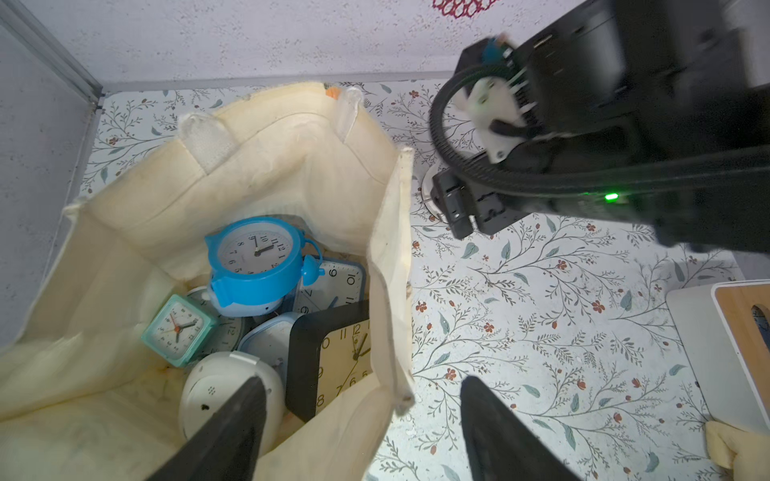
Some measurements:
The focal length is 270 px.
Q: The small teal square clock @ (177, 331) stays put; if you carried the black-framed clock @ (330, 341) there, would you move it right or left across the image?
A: left
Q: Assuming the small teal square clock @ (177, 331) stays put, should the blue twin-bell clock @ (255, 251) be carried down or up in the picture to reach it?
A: down
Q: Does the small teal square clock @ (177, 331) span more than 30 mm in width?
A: Yes
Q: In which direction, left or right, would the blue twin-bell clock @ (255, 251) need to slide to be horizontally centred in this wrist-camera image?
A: right
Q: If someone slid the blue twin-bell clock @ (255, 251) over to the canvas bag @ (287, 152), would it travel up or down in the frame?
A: up
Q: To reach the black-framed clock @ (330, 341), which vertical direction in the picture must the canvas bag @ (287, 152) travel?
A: down
